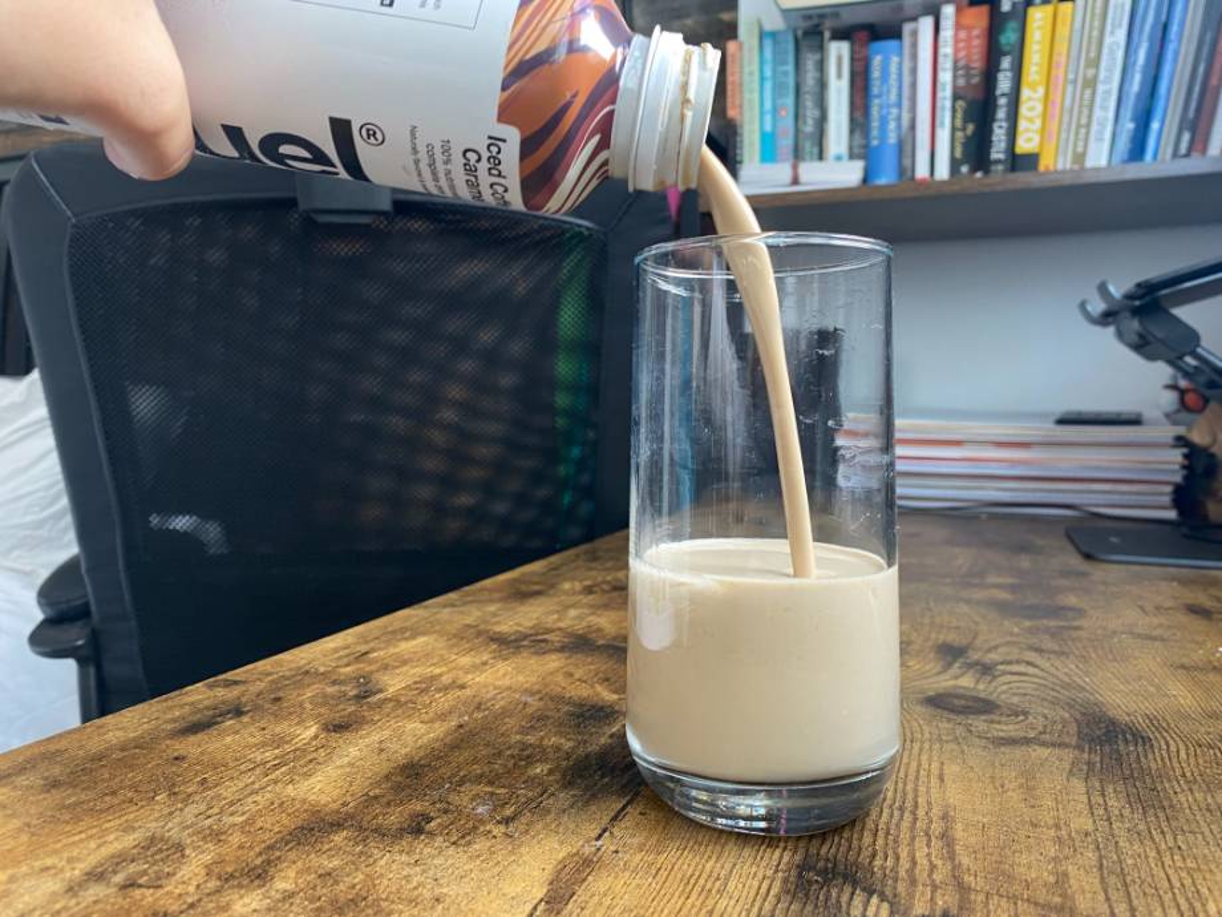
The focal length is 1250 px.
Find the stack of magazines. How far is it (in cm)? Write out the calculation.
Location: (1039, 465)
Edges: (895, 460), (1182, 471)
Apparent size = sqrt((1182 - 895)**2 + (471 - 460)**2) = 287 px
True size ~ 19.5 cm
Depth = focal length * true size / apparent size = 1250 * 19.5 / 287 = 84.9 cm
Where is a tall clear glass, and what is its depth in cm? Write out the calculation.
Location: (723, 546)
Edges: (760, 238), (765, 828)
Apparent size = sqrt((765 - 760)**2 + (828 - 238)**2) = 590 px
True size ~ 15.6 cm
Depth = focal length * true size / apparent size = 1250 * 15.6 / 590 = 33.1 cm
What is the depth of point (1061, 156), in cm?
82.9
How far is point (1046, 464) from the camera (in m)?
0.842
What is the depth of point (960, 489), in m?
0.879
